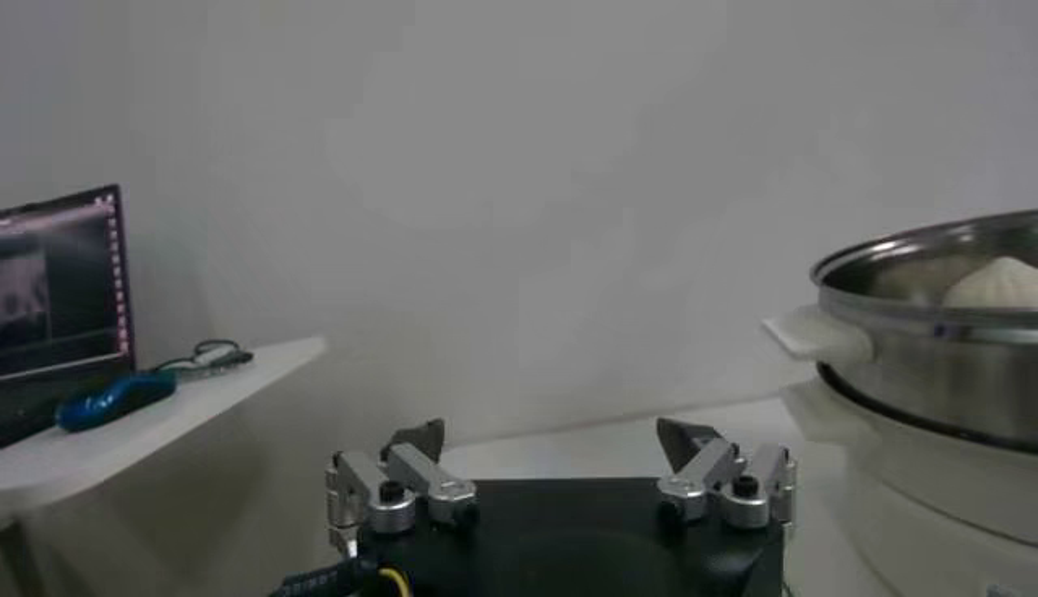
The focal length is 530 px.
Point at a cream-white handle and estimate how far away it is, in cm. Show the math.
Location: (808, 333)
Endpoints: (764, 326), (870, 341)
Size in pixels = √((870 − 764)² + (341 − 326)²) = 107 px
Actual size ≈ 7.2 cm
Depth = focal length × actual size ÷ size in pixels = 530 × 7.2 ÷ 107 = 35.7 cm
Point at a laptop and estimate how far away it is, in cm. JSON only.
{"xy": [67, 322], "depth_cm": 71.0}
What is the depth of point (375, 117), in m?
0.716
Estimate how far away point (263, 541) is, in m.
0.873
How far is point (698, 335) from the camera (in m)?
0.704
